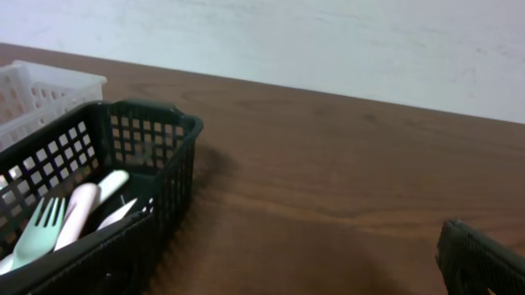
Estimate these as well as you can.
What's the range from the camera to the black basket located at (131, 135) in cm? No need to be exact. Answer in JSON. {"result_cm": 33}
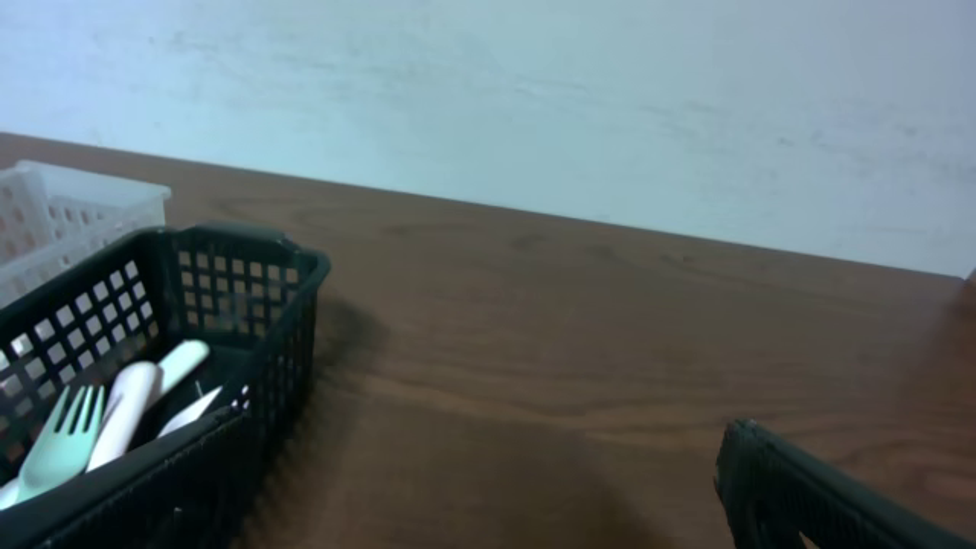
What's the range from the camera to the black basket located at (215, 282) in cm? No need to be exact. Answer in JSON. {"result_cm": 32}
